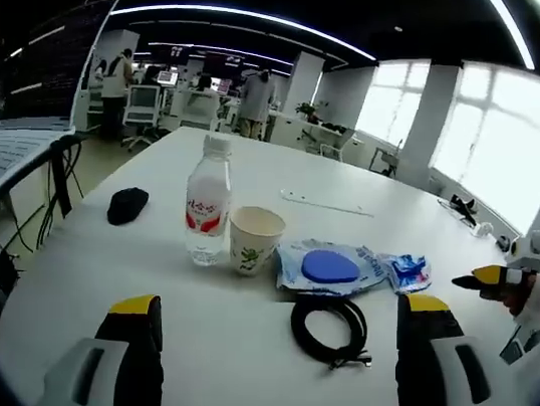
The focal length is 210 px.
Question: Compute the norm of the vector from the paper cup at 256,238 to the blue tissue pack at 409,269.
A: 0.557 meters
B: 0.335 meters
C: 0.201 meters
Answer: B

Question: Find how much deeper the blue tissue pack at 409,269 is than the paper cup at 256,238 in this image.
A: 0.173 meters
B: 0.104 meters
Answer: B

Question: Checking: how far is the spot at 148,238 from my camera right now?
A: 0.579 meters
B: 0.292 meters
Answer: B

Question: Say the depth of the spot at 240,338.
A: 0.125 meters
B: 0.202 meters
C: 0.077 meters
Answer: B

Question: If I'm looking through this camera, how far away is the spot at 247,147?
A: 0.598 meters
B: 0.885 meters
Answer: B

